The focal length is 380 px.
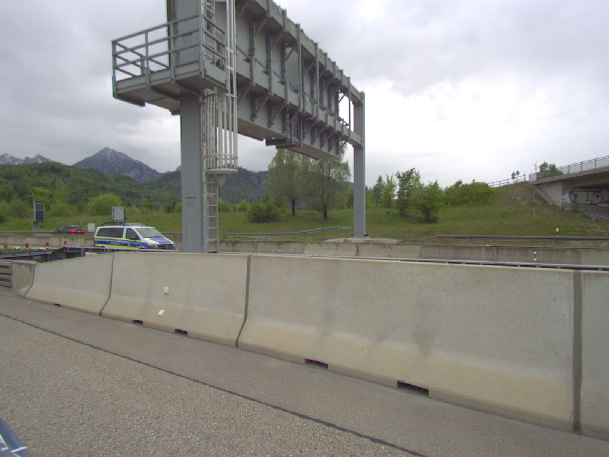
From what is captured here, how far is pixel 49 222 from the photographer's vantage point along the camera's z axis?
238 feet

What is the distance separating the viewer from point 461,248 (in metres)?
20.1

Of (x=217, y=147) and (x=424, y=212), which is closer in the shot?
(x=217, y=147)

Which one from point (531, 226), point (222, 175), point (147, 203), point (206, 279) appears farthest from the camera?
point (147, 203)

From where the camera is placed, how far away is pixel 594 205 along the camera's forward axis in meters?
52.1

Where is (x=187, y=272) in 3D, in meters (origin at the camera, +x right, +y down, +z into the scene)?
(-1.79, 0.65, 5.71)

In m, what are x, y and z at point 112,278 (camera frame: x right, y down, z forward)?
(-3.54, 0.89, 6.88)

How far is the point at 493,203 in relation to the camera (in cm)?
5790

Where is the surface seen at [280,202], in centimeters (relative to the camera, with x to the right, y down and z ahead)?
(-382, -401, 6019)

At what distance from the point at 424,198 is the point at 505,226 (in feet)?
34.8

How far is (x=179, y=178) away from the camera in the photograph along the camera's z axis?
31.0 ft

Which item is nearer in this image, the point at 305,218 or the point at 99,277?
the point at 99,277

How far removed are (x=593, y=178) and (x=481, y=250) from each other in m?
40.6

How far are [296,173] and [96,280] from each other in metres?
46.3

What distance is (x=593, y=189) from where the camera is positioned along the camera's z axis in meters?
52.1

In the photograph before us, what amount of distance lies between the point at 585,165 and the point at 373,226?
2658 centimetres

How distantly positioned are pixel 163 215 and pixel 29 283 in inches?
2523

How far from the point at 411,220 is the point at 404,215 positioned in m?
3.11

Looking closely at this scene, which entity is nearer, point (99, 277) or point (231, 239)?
point (99, 277)

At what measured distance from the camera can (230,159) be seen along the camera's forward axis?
9.58m

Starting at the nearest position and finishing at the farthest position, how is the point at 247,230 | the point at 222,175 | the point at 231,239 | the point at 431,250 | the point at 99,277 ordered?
the point at 99,277 < the point at 222,175 < the point at 431,250 < the point at 231,239 < the point at 247,230

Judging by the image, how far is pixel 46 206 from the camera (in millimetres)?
72689

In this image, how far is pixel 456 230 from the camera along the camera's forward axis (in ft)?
137
